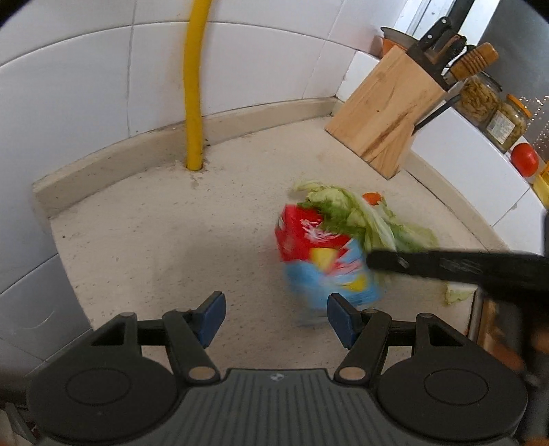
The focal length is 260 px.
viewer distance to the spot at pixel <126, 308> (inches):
6.7
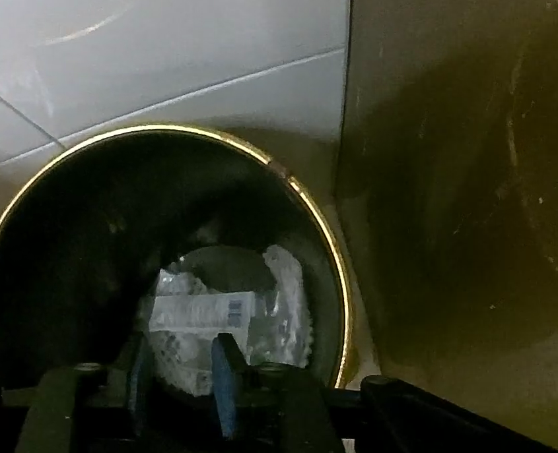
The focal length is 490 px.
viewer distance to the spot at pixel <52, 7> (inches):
8.2
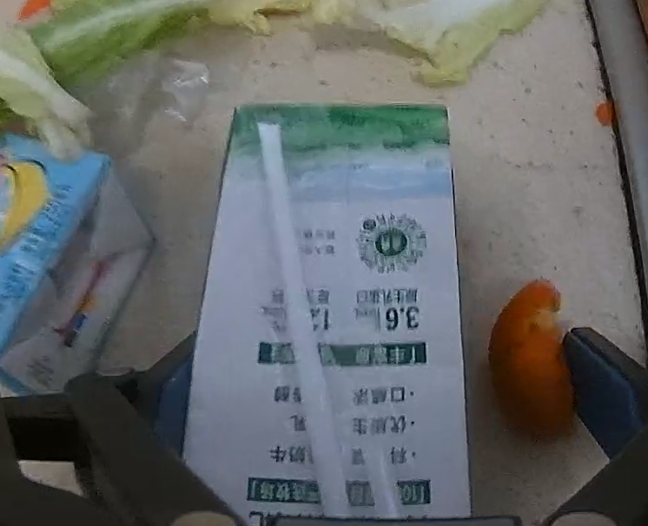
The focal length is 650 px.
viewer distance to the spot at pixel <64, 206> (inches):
6.0
